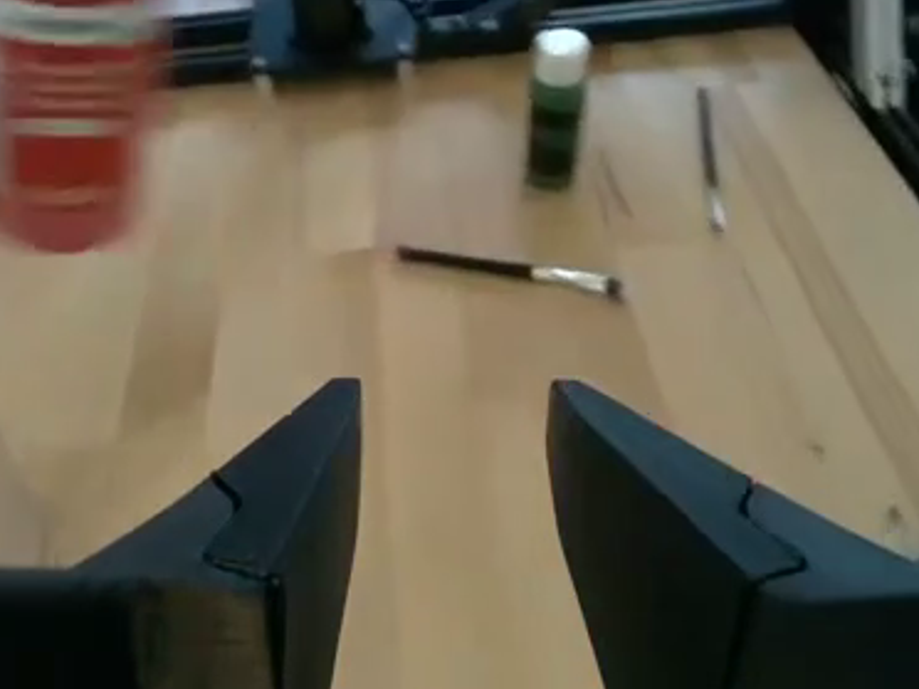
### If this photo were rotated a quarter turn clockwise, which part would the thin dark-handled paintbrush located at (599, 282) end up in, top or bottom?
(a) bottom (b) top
(a) bottom

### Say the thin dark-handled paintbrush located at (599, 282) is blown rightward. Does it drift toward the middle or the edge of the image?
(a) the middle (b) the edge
(b) the edge

